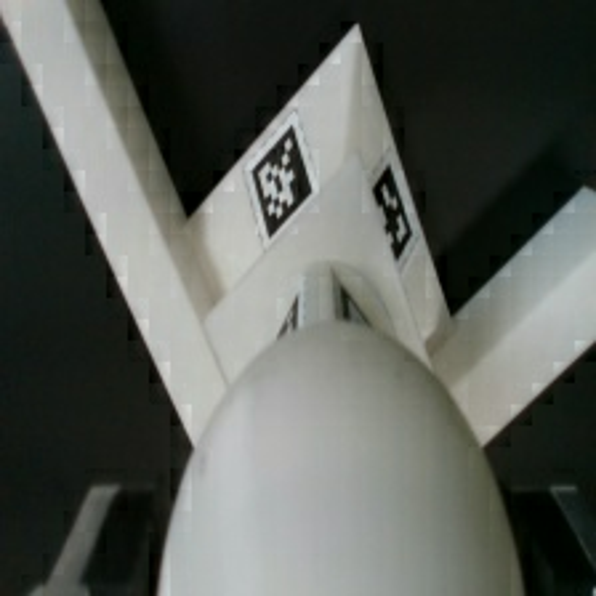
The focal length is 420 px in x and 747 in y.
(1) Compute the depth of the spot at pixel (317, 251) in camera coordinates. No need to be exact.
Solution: It's 5 inches away.
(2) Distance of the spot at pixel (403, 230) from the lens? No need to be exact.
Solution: Approximately 7 inches.
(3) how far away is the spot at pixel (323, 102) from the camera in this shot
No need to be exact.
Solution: Roughly 7 inches.
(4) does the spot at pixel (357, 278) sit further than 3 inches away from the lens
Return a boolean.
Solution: True
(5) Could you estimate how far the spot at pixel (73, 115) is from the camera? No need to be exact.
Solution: The camera is 6 inches from the spot at pixel (73, 115).
